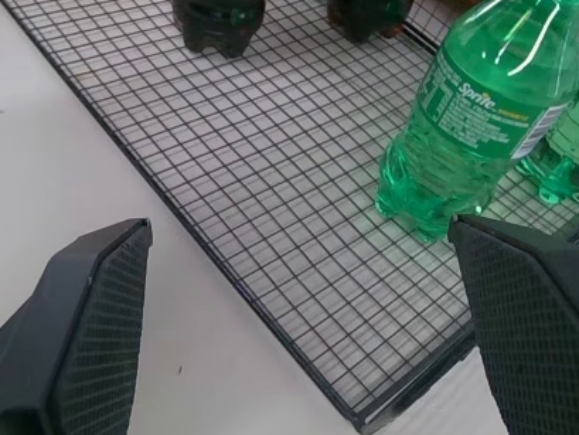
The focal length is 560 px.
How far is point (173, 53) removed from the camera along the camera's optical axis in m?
0.371

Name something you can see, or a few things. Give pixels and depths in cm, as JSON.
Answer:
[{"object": "green bottle", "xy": [496, 106], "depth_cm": 24.8}]

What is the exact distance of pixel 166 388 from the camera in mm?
237

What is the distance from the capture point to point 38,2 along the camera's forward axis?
36.5 centimetres

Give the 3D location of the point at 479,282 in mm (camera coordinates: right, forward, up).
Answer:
(32, 98, -11)

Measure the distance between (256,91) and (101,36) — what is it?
0.362 feet

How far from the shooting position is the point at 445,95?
255 mm

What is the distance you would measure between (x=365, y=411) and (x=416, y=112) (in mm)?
142

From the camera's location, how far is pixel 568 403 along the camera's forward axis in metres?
0.072

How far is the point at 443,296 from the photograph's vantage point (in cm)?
30.8

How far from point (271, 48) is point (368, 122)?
9.1 centimetres

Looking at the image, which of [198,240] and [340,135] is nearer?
[198,240]

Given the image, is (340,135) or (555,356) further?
(340,135)

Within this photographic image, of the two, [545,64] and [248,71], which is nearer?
[545,64]

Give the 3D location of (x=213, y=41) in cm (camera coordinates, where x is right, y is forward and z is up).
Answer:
(-5.0, 36.4, 11.6)

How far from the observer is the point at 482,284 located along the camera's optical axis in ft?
0.316

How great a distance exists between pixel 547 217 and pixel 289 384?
0.211 m

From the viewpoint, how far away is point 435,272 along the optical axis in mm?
317
